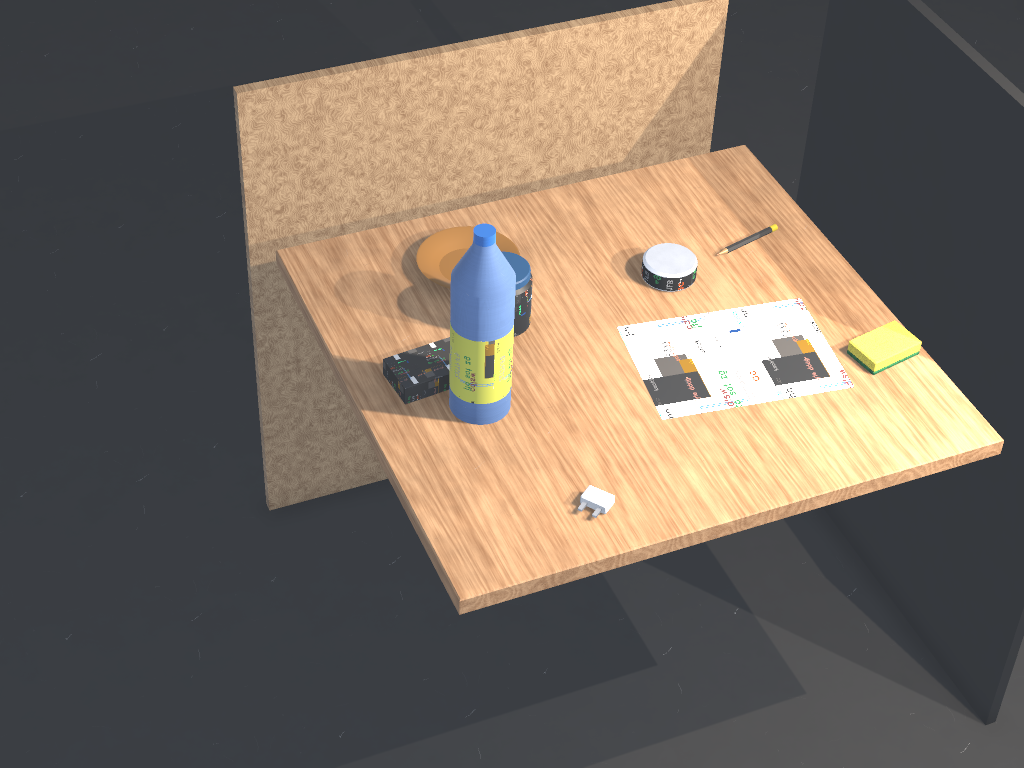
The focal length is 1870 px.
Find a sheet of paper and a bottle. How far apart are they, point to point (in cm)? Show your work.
Sheet of paper: at (733, 358), depth ≈ 276.5 cm
Bottle: at (481, 331), depth ≈ 252.6 cm
Offset across the image ≈ 37.0 cm
Depth offset = 276.5 - 252.6 = 23.9 cm
Total distance = √(offset across the image² + depth offset²) = √(37.0² + 23.9²) = 44.0 cm
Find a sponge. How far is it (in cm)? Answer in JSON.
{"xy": [884, 347], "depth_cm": 275.6}
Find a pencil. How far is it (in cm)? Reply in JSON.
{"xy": [749, 239], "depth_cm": 296.7}
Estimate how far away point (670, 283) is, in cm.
286.0
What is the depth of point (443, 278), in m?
2.872
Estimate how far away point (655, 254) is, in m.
2.888
